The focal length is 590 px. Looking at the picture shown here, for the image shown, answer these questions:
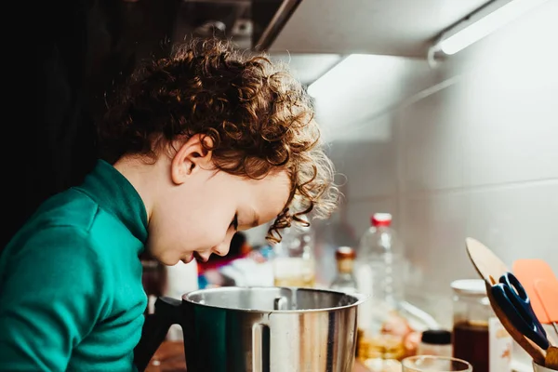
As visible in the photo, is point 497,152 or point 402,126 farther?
point 402,126

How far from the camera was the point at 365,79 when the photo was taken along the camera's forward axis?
1.46 meters

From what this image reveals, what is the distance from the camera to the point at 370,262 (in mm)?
1502

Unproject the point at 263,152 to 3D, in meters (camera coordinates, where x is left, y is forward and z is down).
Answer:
(0.02, 0.73, -0.04)

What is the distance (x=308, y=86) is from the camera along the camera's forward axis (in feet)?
4.24

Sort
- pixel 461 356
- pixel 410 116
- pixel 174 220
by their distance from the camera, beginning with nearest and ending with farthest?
pixel 174 220
pixel 461 356
pixel 410 116

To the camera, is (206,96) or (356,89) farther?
(356,89)

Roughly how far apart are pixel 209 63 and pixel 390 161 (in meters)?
0.74

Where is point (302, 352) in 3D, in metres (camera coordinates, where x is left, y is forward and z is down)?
(-0.02, 0.60, 0.17)

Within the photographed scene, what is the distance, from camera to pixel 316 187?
865 millimetres

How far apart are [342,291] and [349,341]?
0.11 meters

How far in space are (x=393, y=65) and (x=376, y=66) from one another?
0.07 meters

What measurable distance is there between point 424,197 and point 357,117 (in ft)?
1.49

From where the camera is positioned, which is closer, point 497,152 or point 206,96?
point 206,96

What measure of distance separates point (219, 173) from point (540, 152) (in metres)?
0.44

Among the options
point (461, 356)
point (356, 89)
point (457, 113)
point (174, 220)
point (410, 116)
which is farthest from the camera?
point (356, 89)

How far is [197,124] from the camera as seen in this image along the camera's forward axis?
0.71 m

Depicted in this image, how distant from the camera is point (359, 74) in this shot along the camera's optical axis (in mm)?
1454

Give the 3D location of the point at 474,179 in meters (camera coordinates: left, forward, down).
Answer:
(-0.33, 0.99, -0.01)

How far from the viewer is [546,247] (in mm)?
799

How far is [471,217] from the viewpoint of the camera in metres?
1.01

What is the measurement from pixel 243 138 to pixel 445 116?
0.53m

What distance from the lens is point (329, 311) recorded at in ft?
1.98
